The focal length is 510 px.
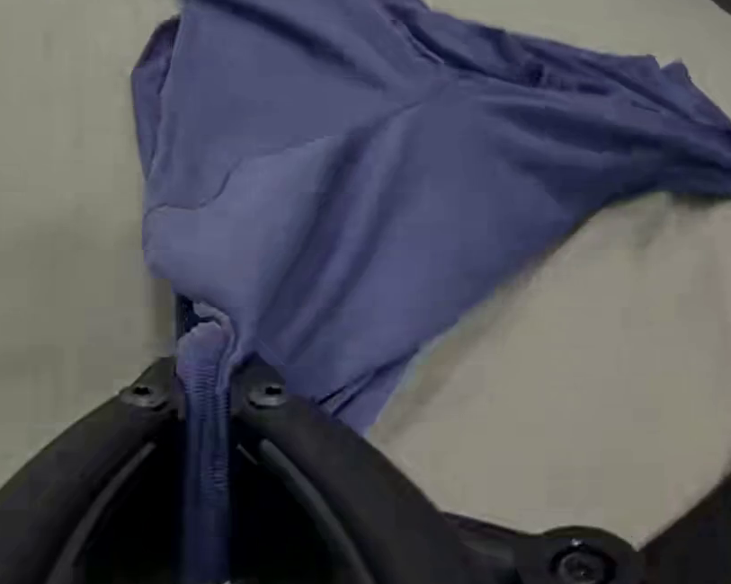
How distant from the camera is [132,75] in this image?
246 mm

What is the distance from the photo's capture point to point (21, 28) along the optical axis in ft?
0.792

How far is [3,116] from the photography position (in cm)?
20.6

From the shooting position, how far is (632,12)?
0.544 metres

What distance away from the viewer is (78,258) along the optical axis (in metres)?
0.187

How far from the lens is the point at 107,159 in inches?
8.47

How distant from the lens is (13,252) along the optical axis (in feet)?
0.579

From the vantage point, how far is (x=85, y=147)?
21.4 centimetres

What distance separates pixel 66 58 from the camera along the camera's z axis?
0.240 metres
